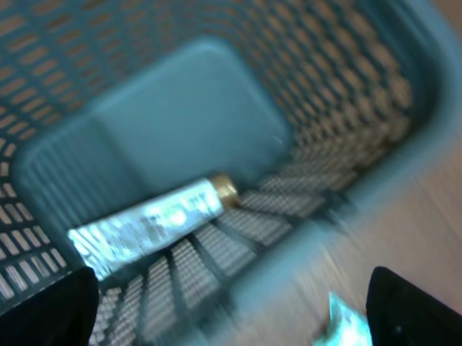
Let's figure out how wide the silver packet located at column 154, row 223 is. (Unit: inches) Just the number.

2.5

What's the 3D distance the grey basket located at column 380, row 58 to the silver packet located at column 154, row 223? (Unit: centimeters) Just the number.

31.1

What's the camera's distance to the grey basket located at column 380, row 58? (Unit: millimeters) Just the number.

279

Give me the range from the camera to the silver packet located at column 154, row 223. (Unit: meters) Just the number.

0.402

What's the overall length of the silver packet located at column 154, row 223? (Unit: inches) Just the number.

8.7

